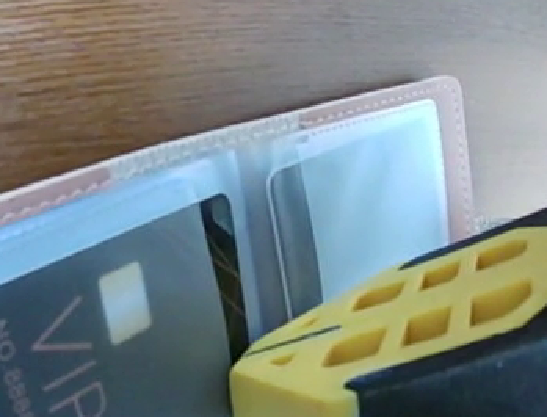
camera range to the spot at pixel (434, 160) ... 163 millimeters.
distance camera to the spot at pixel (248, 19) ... 123 millimeters.
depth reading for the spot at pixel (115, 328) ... 102 millimeters.
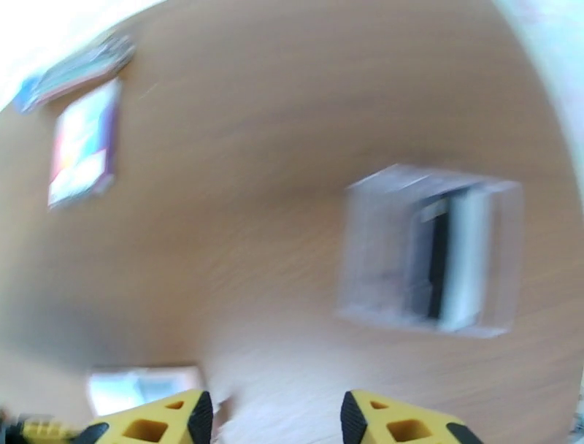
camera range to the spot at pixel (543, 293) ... 214 millimeters.
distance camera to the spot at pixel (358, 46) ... 260 millimeters.
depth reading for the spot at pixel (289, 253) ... 253 millimeters.
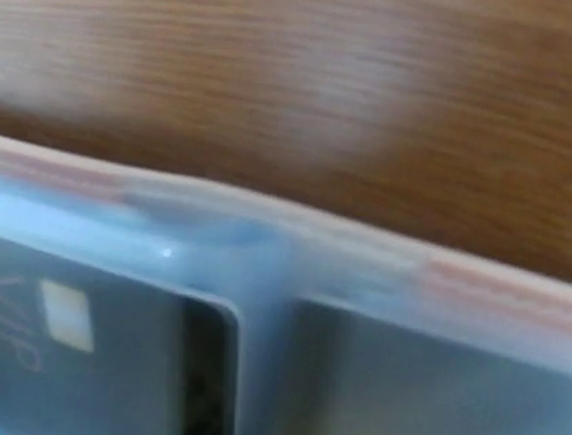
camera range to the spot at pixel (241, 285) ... 73 millimeters.
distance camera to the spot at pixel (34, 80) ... 88 millimeters.
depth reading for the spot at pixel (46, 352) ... 90 millimeters.
